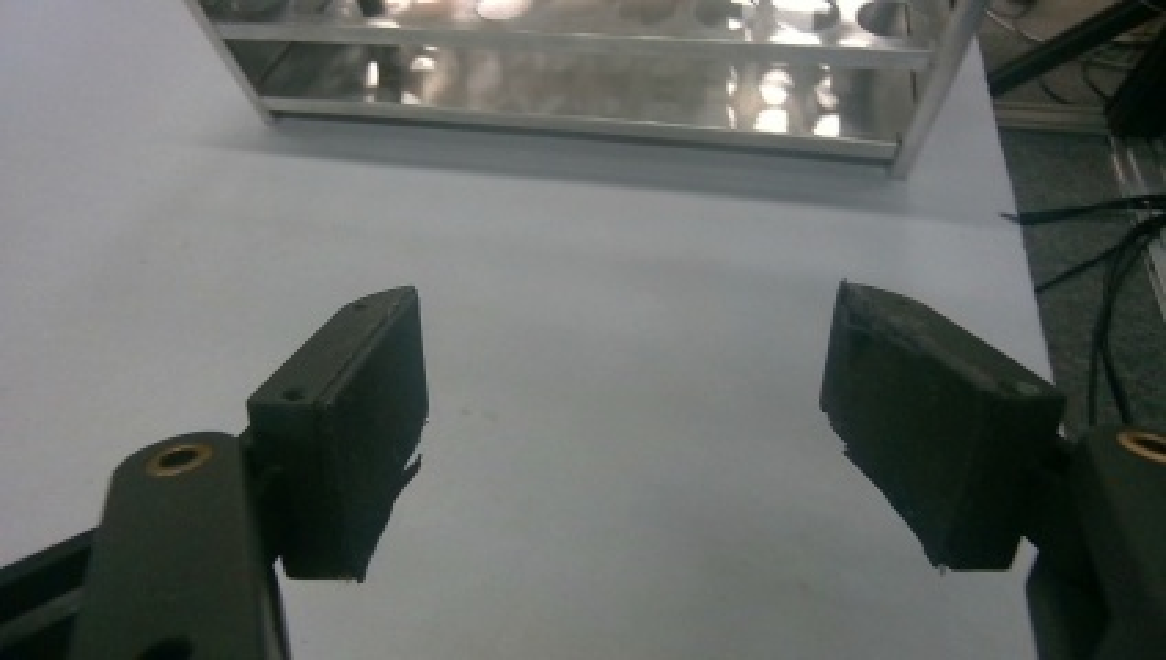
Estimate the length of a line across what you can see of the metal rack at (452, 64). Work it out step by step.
True span ≈ 24.0 cm
Edges: (246, 88), (947, 88)
Span in the image = 947 − 246 = 701 px
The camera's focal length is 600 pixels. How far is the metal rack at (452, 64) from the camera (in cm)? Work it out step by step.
Distance from the camera = focal length × true span / span in the image = 600 × 24.0 / 701 = 20.5 cm
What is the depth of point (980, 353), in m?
0.077
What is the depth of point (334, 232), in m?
0.203
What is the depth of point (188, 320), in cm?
18.8
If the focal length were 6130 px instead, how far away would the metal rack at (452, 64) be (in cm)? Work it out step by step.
Distance from the camera = focal length × true span / span in the image = 6130 × 24.0 / 701 = 209.9 cm
